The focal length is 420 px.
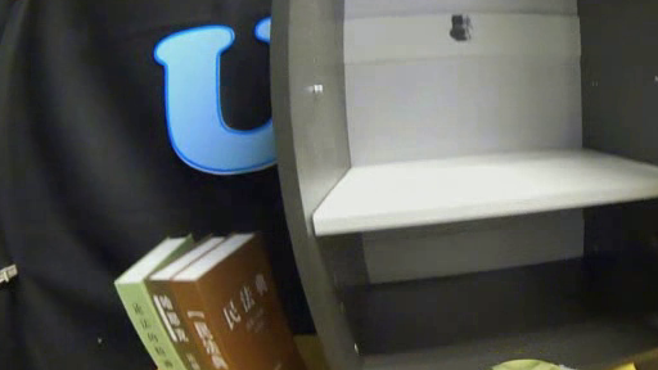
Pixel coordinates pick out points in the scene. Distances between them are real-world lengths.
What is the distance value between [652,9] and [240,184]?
27.05 inches

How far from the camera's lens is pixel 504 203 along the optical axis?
0.985ft

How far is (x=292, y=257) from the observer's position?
0.76 meters

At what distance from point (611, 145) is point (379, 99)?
1.090 ft

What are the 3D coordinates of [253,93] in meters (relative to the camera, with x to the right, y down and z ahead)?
(-0.145, -0.179, 0.719)

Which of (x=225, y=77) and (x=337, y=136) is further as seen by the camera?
(x=225, y=77)

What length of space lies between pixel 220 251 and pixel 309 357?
29.1 centimetres

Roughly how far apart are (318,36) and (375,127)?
0.743ft

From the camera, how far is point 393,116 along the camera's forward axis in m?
0.58

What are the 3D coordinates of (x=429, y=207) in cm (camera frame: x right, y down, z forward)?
(7.8, 2.0, 31.1)

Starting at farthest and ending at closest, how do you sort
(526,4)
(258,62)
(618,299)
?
(258,62), (526,4), (618,299)

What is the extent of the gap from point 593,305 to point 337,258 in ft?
1.01

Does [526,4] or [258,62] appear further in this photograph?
[258,62]

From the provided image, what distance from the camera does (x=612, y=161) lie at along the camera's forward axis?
0.41m

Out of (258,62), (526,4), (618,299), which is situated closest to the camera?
(618,299)

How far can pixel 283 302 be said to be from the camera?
2.531 feet

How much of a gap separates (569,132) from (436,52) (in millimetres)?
250

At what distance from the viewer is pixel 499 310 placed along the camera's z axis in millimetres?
444

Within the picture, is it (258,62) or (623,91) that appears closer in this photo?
(623,91)

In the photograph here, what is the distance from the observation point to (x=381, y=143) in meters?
0.59

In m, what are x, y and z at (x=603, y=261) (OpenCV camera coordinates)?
(0.369, 0.123, 0.462)

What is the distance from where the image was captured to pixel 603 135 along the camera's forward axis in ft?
1.52

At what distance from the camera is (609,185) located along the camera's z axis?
294 millimetres
